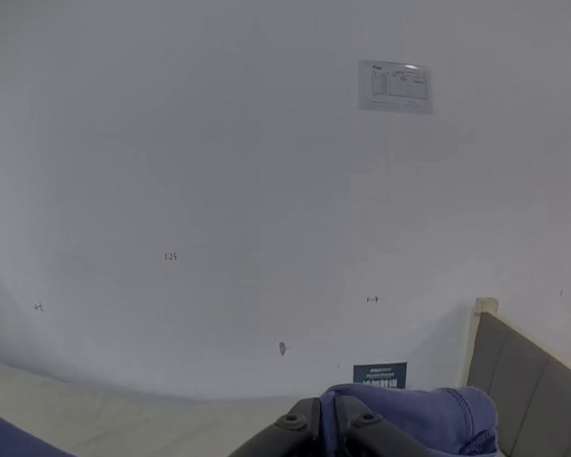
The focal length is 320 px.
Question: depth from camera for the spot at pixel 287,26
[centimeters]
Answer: around 86.3 cm

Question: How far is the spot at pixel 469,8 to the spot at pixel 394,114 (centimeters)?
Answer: around 53.5 cm

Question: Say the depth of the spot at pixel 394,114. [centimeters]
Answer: around 85.6 cm

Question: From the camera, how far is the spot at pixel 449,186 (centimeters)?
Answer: around 85.5 cm

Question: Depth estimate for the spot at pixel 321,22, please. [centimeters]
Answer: around 85.4 cm

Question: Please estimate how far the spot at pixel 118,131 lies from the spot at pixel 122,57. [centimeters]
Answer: around 26.7 cm

